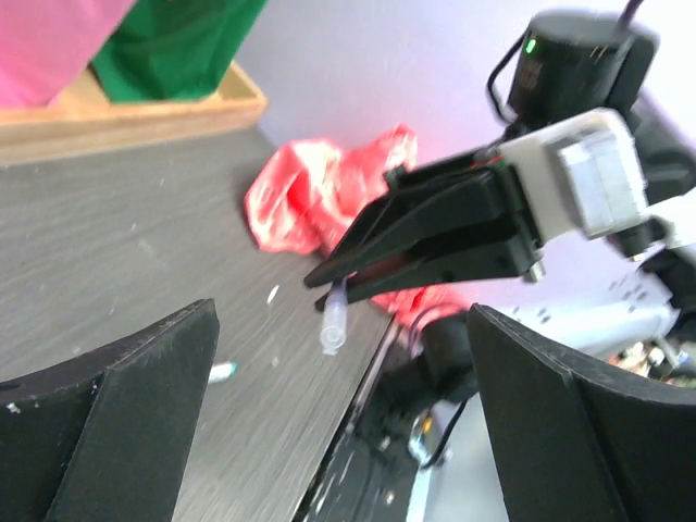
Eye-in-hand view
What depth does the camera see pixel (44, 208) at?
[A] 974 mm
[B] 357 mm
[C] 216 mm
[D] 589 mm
B

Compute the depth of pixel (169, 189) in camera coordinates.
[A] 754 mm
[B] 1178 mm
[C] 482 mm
C

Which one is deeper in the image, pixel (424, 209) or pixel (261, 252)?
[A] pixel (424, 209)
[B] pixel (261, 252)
B

